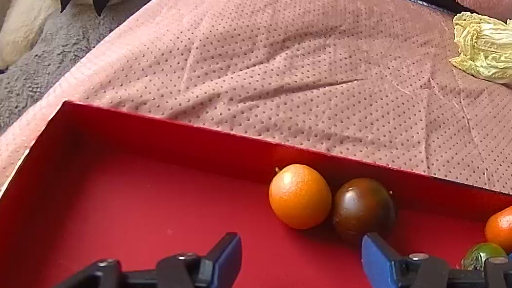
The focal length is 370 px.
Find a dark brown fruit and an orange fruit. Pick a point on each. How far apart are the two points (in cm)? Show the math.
Dark brown fruit: at (365, 207), depth ≈ 19.5 cm
Orange fruit: at (300, 194), depth ≈ 19.4 cm
Difference in the image plane ≈ 3.6 cm
Depth difference = 19.5 − 19.4 = 0.1 cm
Straight-line distance = √(difference in the image plane² + depth difference²) = √(3.6² + 0.1²) = 3.6 cm
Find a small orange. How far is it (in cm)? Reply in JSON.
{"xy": [509, 230], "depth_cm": 21.4}
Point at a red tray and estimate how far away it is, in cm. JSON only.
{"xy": [137, 189], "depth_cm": 19.6}
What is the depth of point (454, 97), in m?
0.335
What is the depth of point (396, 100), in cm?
30.5
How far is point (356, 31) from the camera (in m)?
0.367
